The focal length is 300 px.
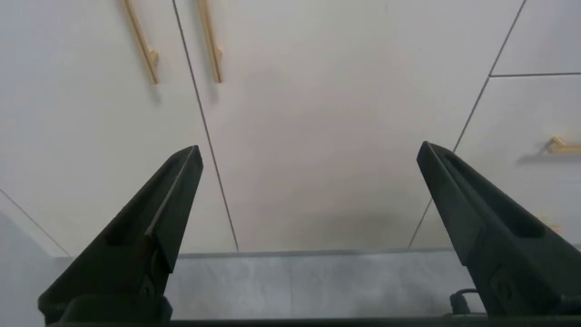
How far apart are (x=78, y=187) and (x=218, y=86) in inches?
13.09

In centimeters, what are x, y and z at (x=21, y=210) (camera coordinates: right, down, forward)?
(-49.9, 7.9, 54.9)

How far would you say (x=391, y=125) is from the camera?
43.7 centimetres

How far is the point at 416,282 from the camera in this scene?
742mm

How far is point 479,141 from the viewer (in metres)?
0.467

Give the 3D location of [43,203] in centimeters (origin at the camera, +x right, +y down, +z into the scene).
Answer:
(-44.9, 6.6, 53.8)

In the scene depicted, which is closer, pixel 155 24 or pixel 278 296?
pixel 155 24

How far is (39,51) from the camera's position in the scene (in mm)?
340

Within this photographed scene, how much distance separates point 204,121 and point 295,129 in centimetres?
13.1

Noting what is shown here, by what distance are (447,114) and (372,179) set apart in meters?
0.159

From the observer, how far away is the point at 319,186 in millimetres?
528

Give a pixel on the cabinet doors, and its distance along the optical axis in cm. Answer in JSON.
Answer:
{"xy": [318, 136], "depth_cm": 44.7}

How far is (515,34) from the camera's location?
0.349 meters

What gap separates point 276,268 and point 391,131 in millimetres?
499

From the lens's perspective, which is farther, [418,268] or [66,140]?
[418,268]

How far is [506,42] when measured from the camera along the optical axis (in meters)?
0.355

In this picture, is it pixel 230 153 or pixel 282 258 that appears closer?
pixel 230 153

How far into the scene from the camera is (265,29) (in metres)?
0.332
